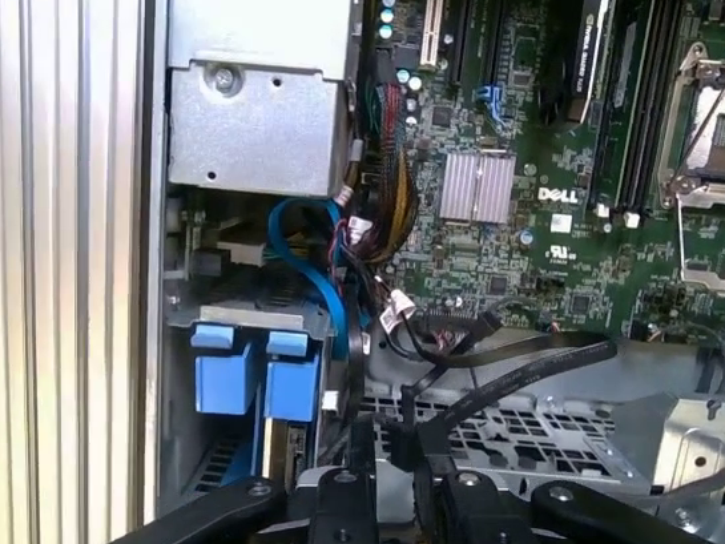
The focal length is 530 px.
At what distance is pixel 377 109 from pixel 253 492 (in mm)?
209

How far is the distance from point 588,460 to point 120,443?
1.093ft

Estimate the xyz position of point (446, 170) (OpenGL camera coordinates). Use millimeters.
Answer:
(53, 64, -335)

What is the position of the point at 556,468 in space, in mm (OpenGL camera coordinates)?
(112, -113, -303)

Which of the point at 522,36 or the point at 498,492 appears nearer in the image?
the point at 498,492

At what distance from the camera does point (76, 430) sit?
393 millimetres

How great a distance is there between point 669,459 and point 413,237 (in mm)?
196

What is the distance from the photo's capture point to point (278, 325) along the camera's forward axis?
22.1 centimetres

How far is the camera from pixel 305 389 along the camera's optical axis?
0.225m

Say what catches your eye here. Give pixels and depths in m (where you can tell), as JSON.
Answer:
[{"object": "perforated grey sheet-metal drive cage", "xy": [548, 431], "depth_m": 0.349}, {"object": "bright blue wire", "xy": [277, 230]}, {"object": "thin black flat disk wire", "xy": [516, 379]}]

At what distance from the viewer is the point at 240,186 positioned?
201 millimetres

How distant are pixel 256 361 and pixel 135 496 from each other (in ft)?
0.822

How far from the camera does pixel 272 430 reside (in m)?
0.233

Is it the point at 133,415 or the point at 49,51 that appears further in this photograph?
the point at 133,415

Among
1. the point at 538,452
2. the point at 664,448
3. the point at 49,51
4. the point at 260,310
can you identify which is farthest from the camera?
the point at 49,51

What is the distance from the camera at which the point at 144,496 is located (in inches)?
8.70

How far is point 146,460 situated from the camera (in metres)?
0.218

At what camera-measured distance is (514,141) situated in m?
0.338
